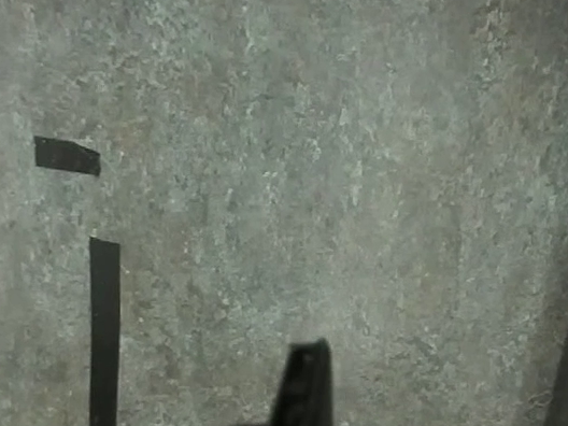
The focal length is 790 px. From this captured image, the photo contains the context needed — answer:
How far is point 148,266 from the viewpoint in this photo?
4.364ft

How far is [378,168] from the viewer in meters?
1.19

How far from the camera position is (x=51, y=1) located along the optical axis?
1180 millimetres

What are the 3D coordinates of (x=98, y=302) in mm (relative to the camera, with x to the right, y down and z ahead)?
(-310, 154, 1378)

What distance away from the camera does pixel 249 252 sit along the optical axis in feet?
4.22

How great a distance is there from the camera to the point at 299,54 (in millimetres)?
1143

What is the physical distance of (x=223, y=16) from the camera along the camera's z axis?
1.14 m

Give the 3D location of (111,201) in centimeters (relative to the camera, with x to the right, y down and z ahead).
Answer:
(-26.8, -1.5, 129.4)

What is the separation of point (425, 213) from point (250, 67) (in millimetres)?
337

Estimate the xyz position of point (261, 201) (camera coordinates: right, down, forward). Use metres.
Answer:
(-0.032, -0.016, 1.247)

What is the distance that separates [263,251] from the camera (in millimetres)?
1281

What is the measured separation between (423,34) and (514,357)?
0.55 metres

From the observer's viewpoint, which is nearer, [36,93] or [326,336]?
[36,93]

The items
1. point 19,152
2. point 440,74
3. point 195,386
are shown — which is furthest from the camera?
point 195,386

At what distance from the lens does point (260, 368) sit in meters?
1.37

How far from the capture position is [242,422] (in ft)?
4.69

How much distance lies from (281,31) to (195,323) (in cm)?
51.6

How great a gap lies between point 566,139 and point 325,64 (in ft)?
1.19

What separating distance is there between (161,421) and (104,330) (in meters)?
0.20

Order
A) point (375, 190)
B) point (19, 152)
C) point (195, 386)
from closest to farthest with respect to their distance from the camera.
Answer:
point (375, 190), point (19, 152), point (195, 386)

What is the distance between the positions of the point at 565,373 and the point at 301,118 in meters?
0.61

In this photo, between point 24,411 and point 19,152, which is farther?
point 24,411

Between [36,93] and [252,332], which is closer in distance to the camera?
[36,93]
